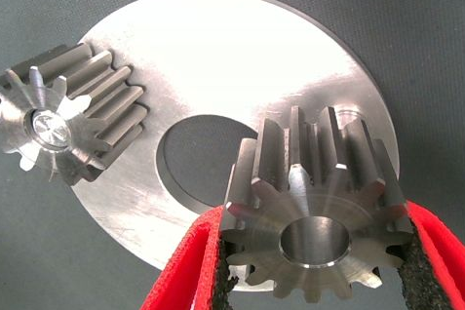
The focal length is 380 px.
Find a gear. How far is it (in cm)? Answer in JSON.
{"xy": [321, 200], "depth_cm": 7.7}
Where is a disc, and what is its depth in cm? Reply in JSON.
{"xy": [230, 54], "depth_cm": 12.7}
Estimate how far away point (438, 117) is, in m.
0.132
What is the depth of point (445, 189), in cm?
14.6
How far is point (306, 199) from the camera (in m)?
0.077
